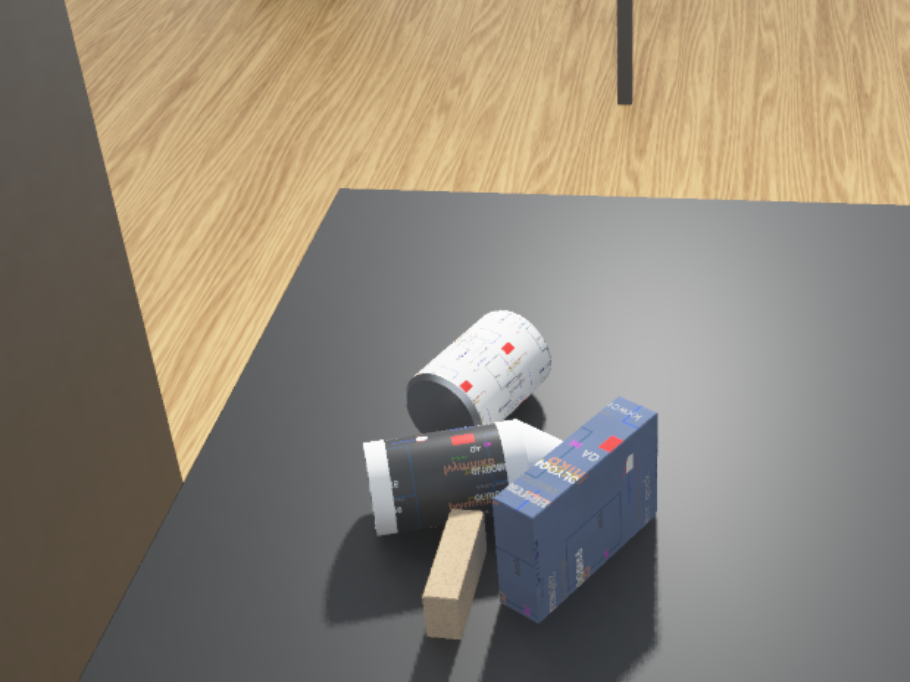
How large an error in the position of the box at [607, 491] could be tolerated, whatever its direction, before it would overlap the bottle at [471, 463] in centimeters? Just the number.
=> 1.2
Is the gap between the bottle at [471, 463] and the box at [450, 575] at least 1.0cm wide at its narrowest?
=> Nope.
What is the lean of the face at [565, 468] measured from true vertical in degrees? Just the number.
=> 90
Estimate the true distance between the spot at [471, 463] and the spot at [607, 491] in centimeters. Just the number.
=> 10.5
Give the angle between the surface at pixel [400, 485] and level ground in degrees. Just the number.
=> 52
